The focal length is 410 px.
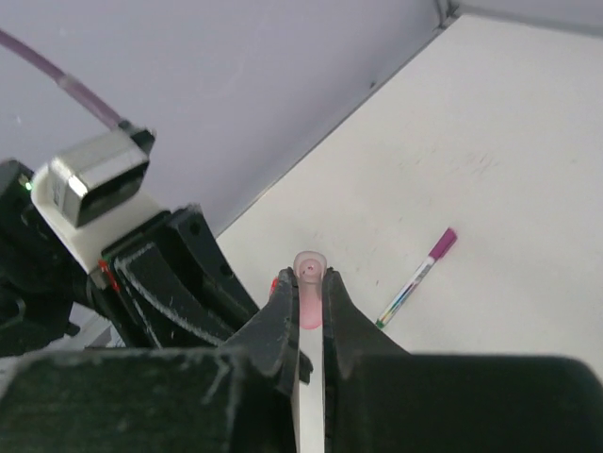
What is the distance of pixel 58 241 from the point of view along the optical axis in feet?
0.87

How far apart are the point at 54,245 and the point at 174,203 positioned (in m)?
0.48

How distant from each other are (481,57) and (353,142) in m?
0.23

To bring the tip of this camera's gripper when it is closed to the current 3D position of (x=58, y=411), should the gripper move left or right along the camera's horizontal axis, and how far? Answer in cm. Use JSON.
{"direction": "left", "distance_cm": 2.4}

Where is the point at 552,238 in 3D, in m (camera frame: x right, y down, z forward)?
(0.256, 0.012, 0.402)

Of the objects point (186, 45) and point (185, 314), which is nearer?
point (185, 314)

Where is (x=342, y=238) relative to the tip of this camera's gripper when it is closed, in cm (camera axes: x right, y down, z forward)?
(5.1, -0.3, 40.1)

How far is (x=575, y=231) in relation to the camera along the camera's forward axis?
393mm

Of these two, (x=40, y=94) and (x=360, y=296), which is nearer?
(x=360, y=296)

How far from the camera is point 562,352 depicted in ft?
1.13

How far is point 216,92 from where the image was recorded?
659 millimetres

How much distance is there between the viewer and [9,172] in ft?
0.84

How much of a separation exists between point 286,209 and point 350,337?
0.56 metres

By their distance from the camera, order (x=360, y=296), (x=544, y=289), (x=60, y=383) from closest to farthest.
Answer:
(x=60, y=383) → (x=544, y=289) → (x=360, y=296)

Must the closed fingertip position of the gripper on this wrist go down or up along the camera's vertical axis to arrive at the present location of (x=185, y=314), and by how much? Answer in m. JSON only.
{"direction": "down", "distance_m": 0.030}

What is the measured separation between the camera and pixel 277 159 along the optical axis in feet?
2.54

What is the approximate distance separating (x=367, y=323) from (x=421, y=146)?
0.51 metres

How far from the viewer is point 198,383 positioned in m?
0.03

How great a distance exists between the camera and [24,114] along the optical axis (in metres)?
0.56

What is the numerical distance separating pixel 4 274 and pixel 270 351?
26.3 centimetres

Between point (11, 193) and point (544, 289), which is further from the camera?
point (544, 289)

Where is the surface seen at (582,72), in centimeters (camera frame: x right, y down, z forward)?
(35.0, -19.2, 48.9)

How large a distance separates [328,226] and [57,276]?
36.4 cm

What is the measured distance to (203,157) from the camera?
711mm

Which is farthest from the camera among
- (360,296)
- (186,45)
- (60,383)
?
(186,45)

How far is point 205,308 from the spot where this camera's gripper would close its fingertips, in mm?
122

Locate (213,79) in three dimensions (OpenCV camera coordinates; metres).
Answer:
(-0.138, -0.230, 0.646)
